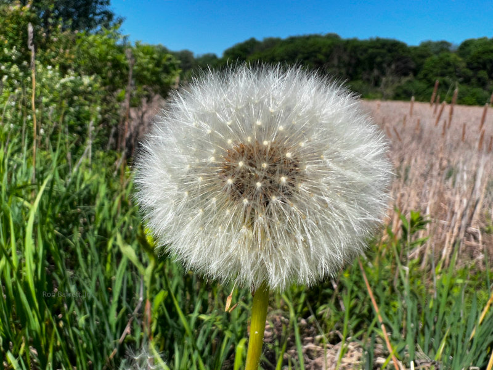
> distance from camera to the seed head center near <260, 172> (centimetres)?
Maybe 8.9 cm.
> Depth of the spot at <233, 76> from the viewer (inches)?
I'd estimate 4.0 in.
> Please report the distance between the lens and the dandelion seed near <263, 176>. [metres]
The dandelion seed near <263, 176> sits about 0.090 m away.
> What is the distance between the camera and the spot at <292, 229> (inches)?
It's roughly 3.4 in from the lens.
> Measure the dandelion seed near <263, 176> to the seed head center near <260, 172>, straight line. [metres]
I get 0.001 m.
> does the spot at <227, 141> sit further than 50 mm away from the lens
yes
